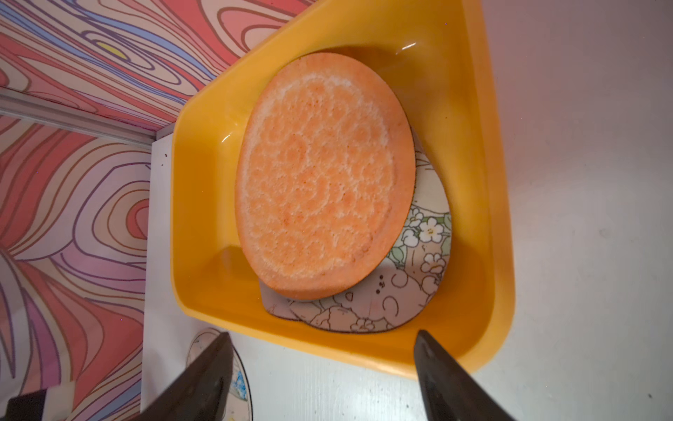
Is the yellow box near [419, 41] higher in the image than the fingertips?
yes
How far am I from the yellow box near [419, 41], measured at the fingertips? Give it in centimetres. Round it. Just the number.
23
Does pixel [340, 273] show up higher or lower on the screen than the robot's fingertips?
higher
